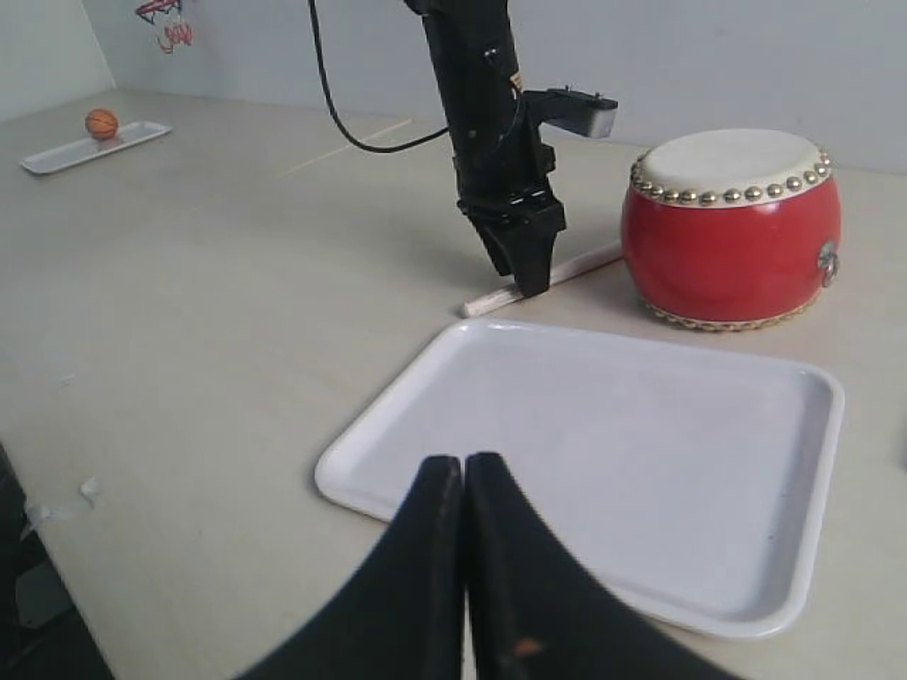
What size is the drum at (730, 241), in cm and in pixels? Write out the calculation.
True span: about 14.3 cm
Opposite edges: (730, 129), (730, 329)
Span in pixels = 329 - 129 = 200 px
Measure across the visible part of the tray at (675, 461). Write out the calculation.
True span: about 26.5 cm
Opposite edges: (357, 419), (822, 512)
Span in pixels = sqrt((822 - 357)^2 + (512 - 419)^2) = 474 px
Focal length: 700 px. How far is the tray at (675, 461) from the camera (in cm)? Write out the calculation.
Distance from the camera = focal length * true span / span in pixels = 700 * 26.5 / 474 = 39.1 cm
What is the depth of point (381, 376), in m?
0.50
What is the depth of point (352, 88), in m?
1.16
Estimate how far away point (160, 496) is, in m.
0.43
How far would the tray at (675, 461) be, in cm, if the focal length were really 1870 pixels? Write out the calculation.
Distance from the camera = focal length * true span / span in pixels = 1870 * 26.5 / 474 = 104.5 cm
